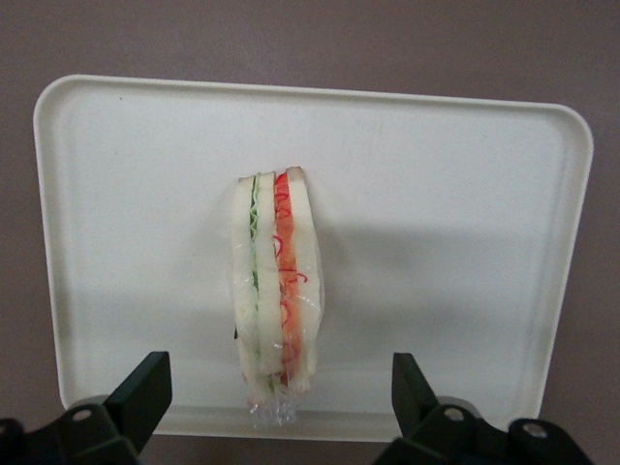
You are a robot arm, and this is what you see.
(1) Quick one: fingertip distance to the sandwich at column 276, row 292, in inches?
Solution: around 2.3 in
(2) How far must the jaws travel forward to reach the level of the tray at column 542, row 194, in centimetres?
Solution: around 11.8 cm
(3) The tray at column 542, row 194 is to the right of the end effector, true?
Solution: yes
